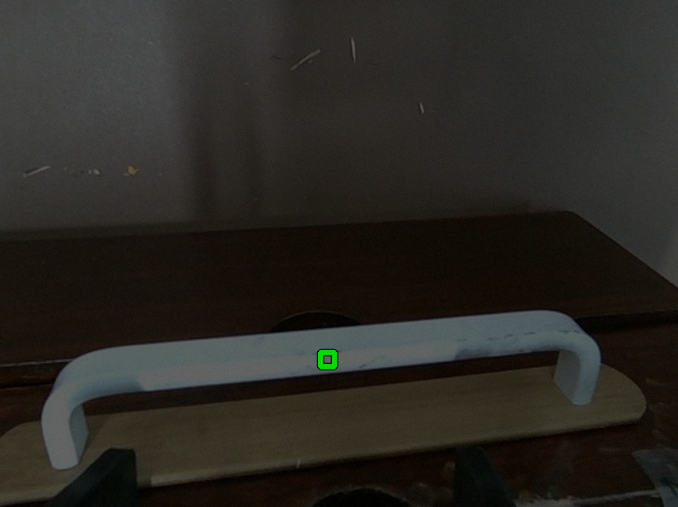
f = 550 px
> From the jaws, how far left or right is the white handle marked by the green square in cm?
1.0 centimeters to the right.
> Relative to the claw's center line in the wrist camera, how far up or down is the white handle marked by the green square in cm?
3.4 centimeters up.
